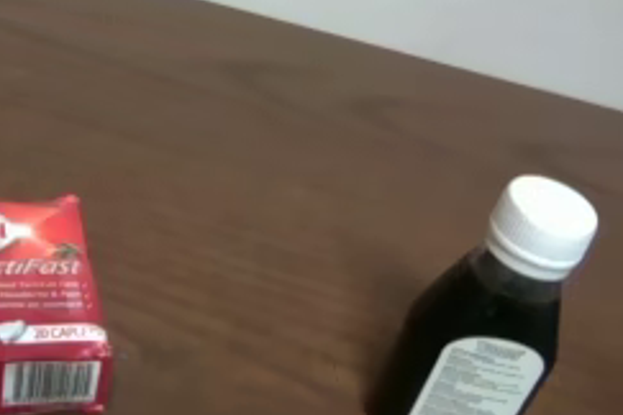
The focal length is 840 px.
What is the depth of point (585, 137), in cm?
56.3
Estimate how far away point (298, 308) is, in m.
0.36
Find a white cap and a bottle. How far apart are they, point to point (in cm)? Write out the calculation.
White cap: at (544, 221), depth ~ 25.5 cm
Bottle: at (475, 352), depth ~ 27.7 cm
Difference in the image plane ~ 4.8 cm
Depth difference = 27.7 - 25.5 = 2.2 cm
Total distance = sqrt(difference in the image plane**2 + depth difference**2) = sqrt(4.8**2 + 2.2**2) = 5.3 cm
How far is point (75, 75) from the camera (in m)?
0.49
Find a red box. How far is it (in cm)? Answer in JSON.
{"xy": [1, 354], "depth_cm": 26.5}
